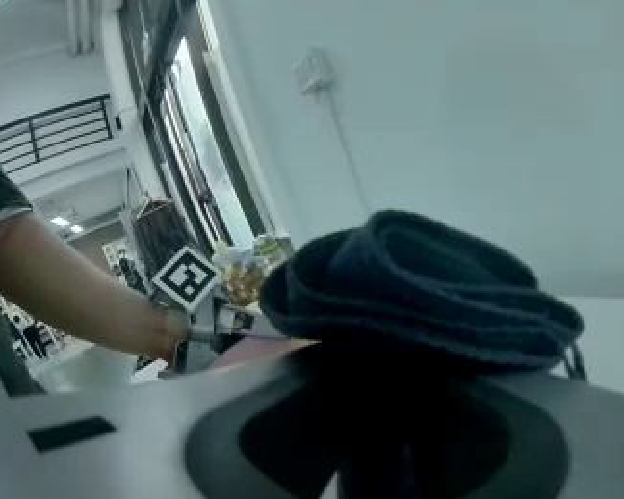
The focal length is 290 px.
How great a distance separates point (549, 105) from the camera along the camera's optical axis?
0.27 metres

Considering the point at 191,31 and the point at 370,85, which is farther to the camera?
the point at 191,31

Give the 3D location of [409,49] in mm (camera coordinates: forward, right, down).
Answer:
(400, 153, -343)

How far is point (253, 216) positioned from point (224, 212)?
55.1 cm

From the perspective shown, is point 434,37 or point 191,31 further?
point 191,31

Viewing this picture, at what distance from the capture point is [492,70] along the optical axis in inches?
12.26

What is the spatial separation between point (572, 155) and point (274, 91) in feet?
2.40

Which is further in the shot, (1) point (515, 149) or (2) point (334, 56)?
(2) point (334, 56)

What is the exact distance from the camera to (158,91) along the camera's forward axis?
2522mm

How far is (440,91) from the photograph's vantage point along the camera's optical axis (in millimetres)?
395

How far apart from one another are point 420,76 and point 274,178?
57.5 cm

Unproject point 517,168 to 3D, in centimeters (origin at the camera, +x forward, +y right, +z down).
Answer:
(35.3, 30.8, -11.7)

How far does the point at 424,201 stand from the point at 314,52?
0.41 m

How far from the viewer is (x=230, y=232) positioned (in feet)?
7.82

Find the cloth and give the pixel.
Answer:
(422,291)

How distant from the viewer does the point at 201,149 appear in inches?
84.95

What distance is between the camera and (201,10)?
4.976 feet

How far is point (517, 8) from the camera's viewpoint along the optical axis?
0.24m
